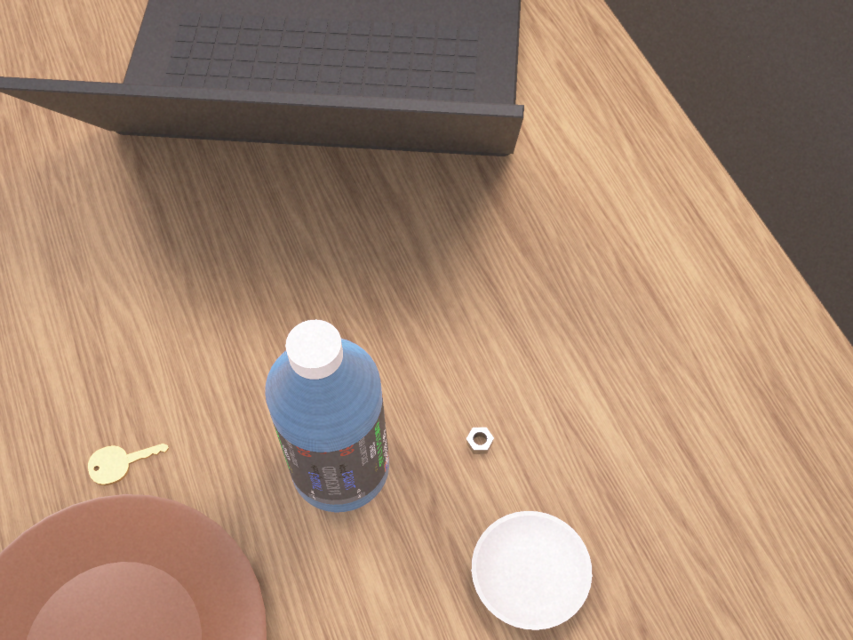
<question>How far does the camera sit from the bowl at pixel 531,570?
A. 0.658m B. 0.323m</question>
<answer>A</answer>
<question>Guess how far the bottle at pixel 329,418 is from the lens.
A. 0.278m B. 2.434m C. 0.574m D. 1.181m</question>
<answer>C</answer>
<question>What's the depth of the key at pixel 117,462 in this frame?
A. 0.173m B. 0.348m C. 0.700m</question>
<answer>C</answer>
<question>How far do you reckon the nut at pixel 482,434 is from the spot at 711,418?
A. 0.257m B. 0.161m</question>
<answer>B</answer>
